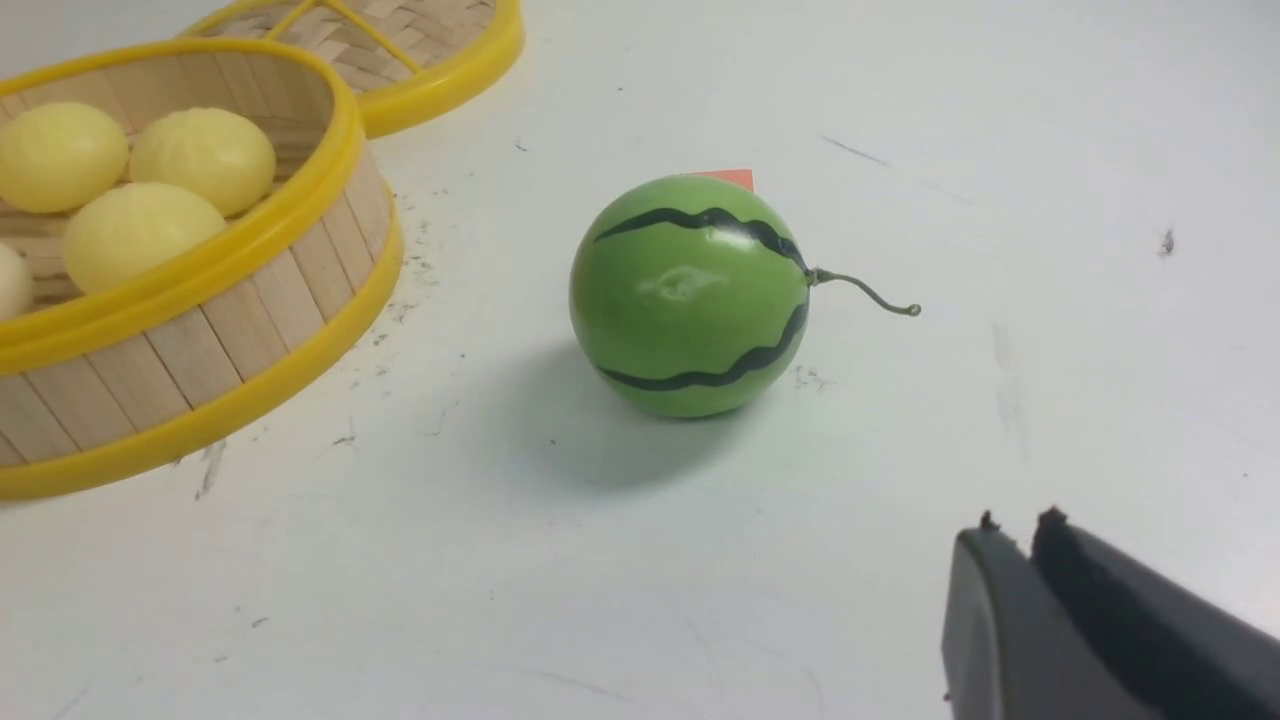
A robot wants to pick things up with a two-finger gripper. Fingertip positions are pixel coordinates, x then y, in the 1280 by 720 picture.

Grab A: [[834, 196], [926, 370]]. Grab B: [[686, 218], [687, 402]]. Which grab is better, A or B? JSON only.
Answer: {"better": "B", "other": "misses"}

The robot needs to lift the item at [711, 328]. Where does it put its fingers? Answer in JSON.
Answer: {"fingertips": [[565, 268], [821, 335]]}

